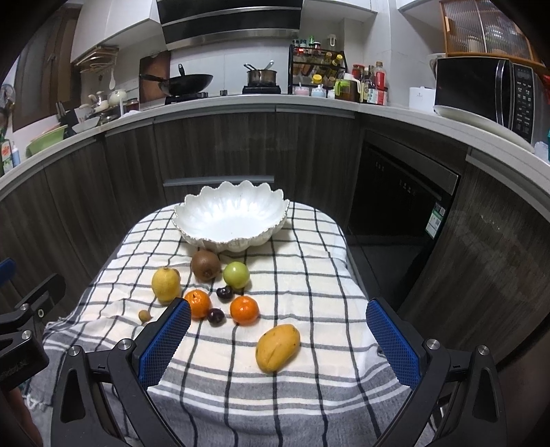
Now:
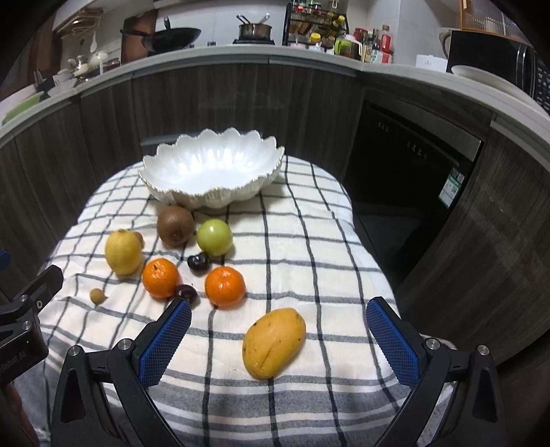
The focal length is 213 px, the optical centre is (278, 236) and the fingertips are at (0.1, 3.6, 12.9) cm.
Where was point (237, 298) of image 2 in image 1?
[253, 318]
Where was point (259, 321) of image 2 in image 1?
[267, 332]
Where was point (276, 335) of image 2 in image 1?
[278, 340]
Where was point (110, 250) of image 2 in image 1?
[158, 282]
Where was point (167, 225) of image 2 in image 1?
[200, 265]
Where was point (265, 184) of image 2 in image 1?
[274, 232]
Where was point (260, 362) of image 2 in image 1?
[267, 358]
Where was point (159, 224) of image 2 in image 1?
[193, 264]
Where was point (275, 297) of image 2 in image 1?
[280, 317]
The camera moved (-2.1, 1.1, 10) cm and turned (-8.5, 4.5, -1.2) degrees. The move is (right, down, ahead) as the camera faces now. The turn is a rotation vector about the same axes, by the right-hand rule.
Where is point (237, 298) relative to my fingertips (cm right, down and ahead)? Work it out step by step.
In image 1: (253, 318)
Lens distortion: too large to triangulate
Estimated depth ≈ 21.5 cm
Right of the camera ≈ -4.3 cm
Down from the camera ≈ 6.6 cm
From the fingertips = (right, down, depth) − fingertips = (-4.3, 6.6, 21.5) − (0.1, 3.6, 12.9) = (-4.4, 3.0, 8.6) cm
Would the fingertips close on that exact spot? no
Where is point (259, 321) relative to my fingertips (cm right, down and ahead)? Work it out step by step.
In image 1: (267, 332)
Lens distortion: too large to triangulate
Estimated depth ≈ 19.1 cm
Right of the camera ≈ -1.8 cm
Down from the camera ≈ 8.1 cm
From the fingertips = (right, down, depth) − fingertips = (-1.8, 8.1, 19.1) − (0.1, 3.6, 12.9) = (-1.9, 4.5, 6.2) cm
Would the fingertips close on that exact spot? no
